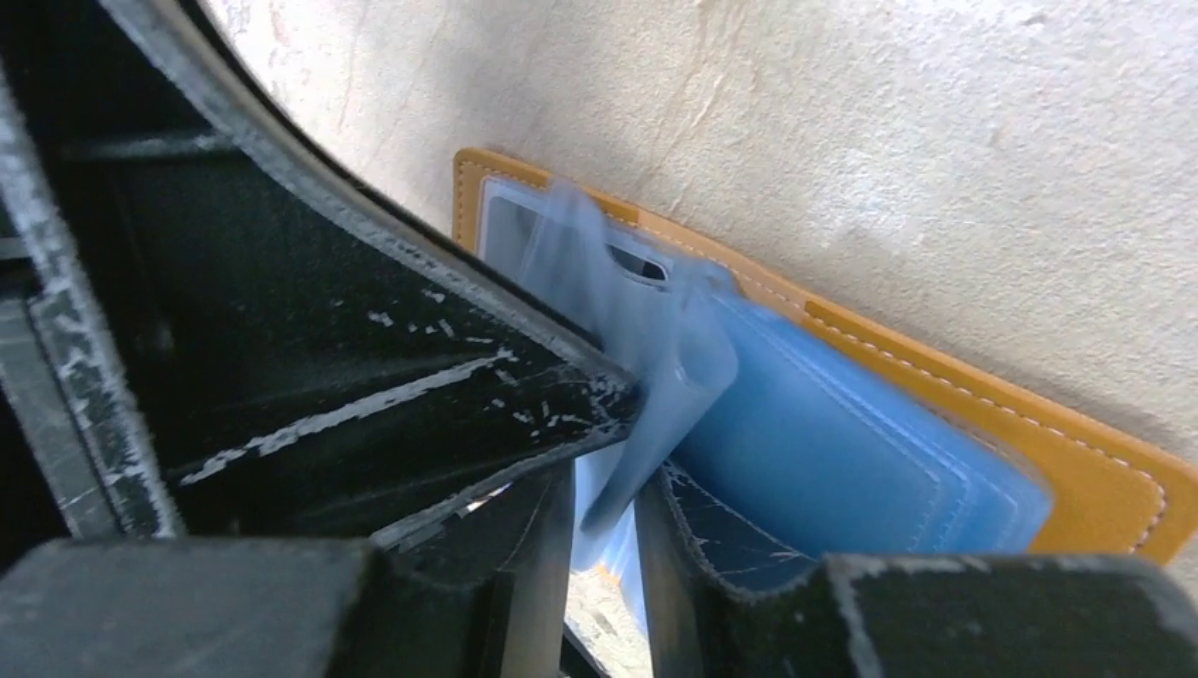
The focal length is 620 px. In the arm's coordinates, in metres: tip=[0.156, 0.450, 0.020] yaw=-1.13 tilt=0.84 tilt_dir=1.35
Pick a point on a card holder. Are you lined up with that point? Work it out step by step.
Card holder: at (1125, 488)
Where the gripper would land, going straight down: (602, 456)
Gap right in the image ≈ 0.094 m
Gap up in the image ≈ 0.025 m (measured parallel to the ground, though from here the point appears below the landing spot)
Image right, in the arm's axes = (cos(yaw), sin(yaw)) = (cos(-1.13), sin(-1.13)) = (0.427, -0.904)
Image up, in the arm's axes = (-sin(yaw), cos(yaw)) = (0.904, 0.427)
Move = gap right · image right + gap up · image up = 0.094 · (0.427, -0.904) + 0.025 · (0.904, 0.427) = (0.063, -0.074) m
Goal = tip + move = (0.156, 0.450) + (0.063, -0.074) = (0.219, 0.376) m
Length of the move = √(0.063² + (-0.074)²) = 0.097 m
Lined up (within 0.02 m)? 0.097 ≥ 0.02, so no
